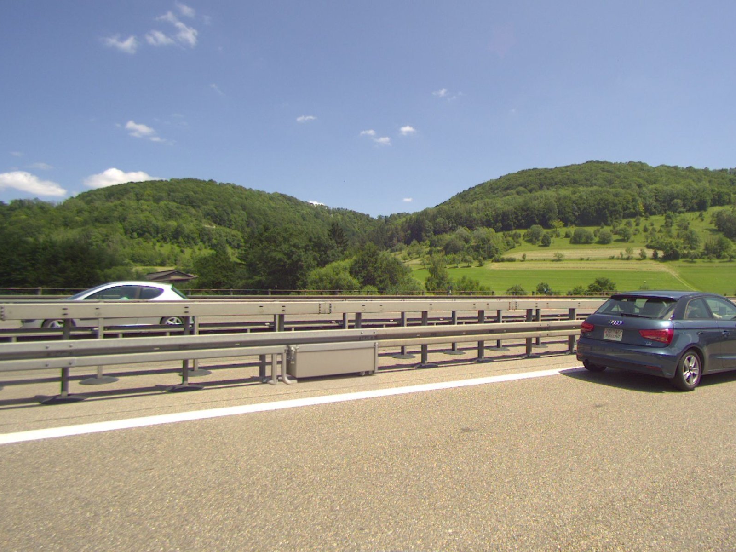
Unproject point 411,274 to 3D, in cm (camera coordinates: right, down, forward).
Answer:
(695, -24, 7156)

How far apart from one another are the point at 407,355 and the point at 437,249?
2673 inches

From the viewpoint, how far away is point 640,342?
6001 mm

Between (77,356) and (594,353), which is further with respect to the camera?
(594,353)

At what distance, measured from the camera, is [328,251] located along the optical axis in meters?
77.9

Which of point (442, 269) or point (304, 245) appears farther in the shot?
point (304, 245)

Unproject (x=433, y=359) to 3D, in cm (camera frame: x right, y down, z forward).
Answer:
(128, 155, 875)

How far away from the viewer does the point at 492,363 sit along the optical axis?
810 cm

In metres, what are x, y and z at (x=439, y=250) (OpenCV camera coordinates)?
(12.23, -4.08, 76.10)

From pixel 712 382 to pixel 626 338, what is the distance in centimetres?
176

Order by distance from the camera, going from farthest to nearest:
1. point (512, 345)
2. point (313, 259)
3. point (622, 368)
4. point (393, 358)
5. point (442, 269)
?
point (313, 259)
point (442, 269)
point (512, 345)
point (393, 358)
point (622, 368)

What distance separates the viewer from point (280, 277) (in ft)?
256

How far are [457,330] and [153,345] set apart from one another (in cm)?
491

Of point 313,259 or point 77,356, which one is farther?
point 313,259

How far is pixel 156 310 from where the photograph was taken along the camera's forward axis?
6.13m

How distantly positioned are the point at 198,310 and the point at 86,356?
136 centimetres

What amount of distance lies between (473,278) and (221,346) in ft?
235

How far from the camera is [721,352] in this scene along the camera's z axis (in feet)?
22.4

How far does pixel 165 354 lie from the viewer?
5971mm

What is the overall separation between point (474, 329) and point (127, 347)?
5.59 meters

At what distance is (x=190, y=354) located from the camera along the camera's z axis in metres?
6.08

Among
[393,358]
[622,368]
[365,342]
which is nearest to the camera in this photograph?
[622,368]

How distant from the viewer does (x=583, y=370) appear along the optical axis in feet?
23.9
